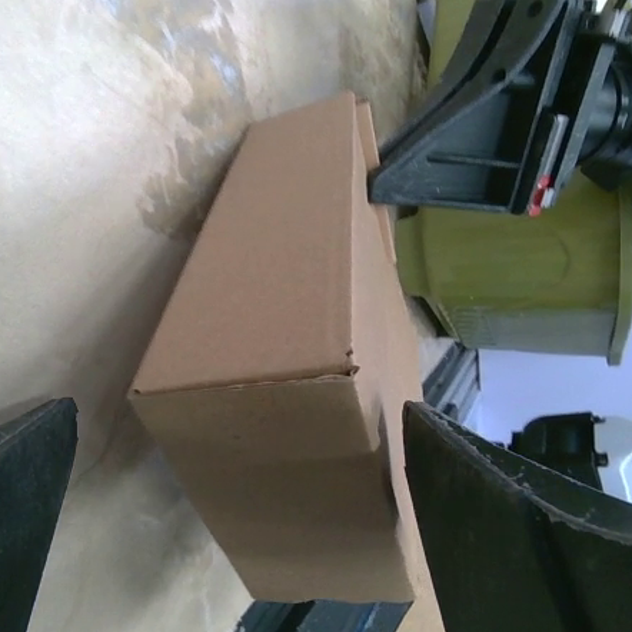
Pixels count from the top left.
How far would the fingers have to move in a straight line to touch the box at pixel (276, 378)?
Approx. 3.8 cm
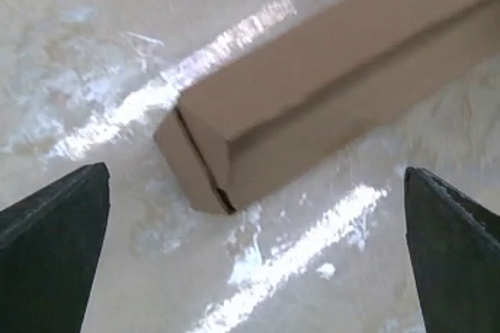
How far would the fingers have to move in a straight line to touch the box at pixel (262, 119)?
Approx. 5.6 cm
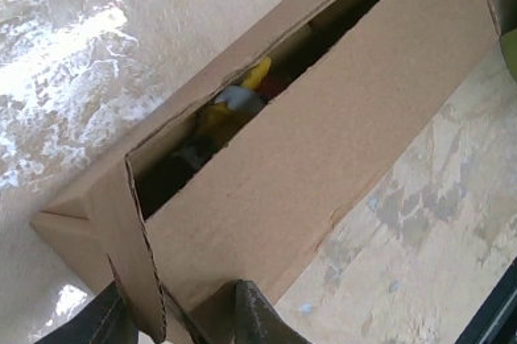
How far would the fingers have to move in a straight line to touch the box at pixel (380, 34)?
Approx. 10.6 cm
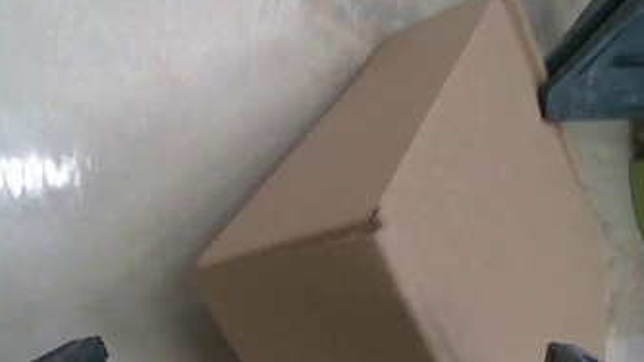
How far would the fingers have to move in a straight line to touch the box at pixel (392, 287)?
Approx. 2.0 cm
